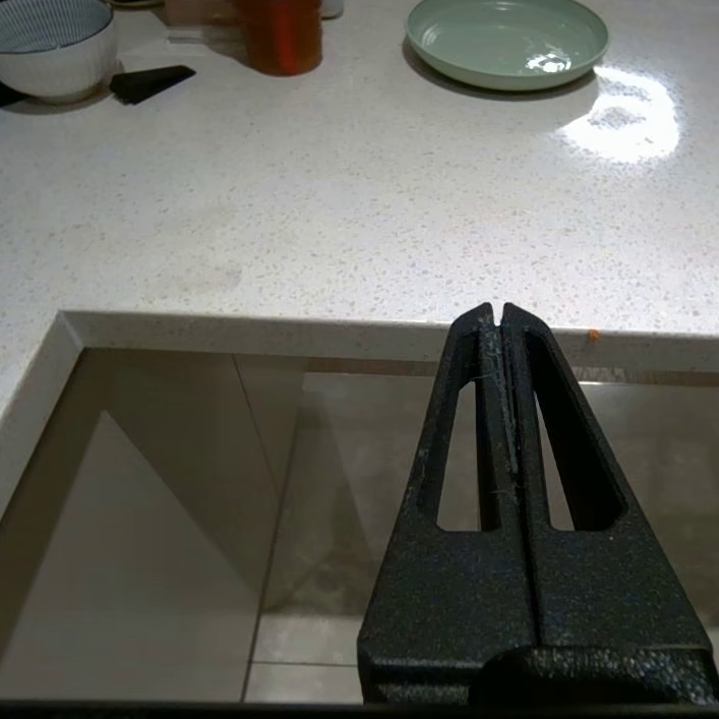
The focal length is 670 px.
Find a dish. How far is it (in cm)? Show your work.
Location: (510, 39)
Endpoints: (408, 39), (608, 39)
Span in the image = 608 - 408 = 200 px
True span: about 19.7 cm
Distance from the camera = focal length * true span / span in the image = 670 * 19.7 / 200 = 66.0 cm
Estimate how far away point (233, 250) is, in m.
0.459
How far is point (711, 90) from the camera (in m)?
0.636
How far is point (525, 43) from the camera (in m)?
0.674
